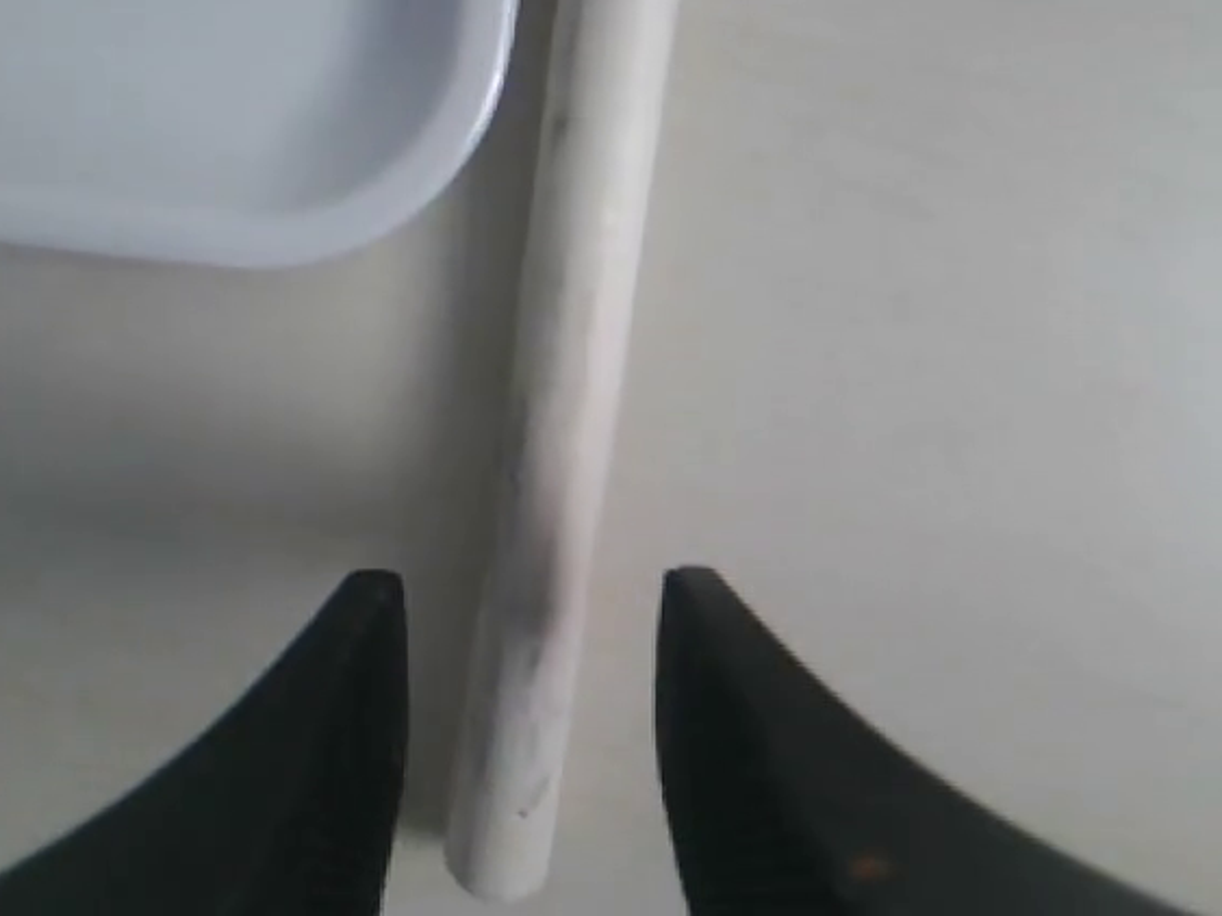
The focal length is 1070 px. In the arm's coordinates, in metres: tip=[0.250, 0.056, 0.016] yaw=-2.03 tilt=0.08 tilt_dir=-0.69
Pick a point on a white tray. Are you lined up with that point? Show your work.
White tray: at (183, 68)
Going straight down, the gripper lands at: (532, 588)
Offset right in the image ≈ -0.044 m
Offset up in the image ≈ 0.061 m
Image right, in the arm's axes = (cos(yaw), sin(yaw)) = (cos(-2.03), sin(-2.03)) = (-0.443, -0.896)
Image up, in the arm's axes = (-sin(yaw), cos(yaw)) = (0.896, -0.443)
Move = offset right * image right + offset up * image up = -0.044 * (-0.443, -0.896) + 0.061 * (0.896, -0.443) = (0.074, 0.012) m
Target = tip + move = (0.250, 0.056) + (0.074, 0.012) = (0.324, 0.068) m
Length of the move = sqrt(0.074^2 + 0.012^2) = 0.075 m
Lined up (within 0.02 m)? 0.075 >= 0.02, so no
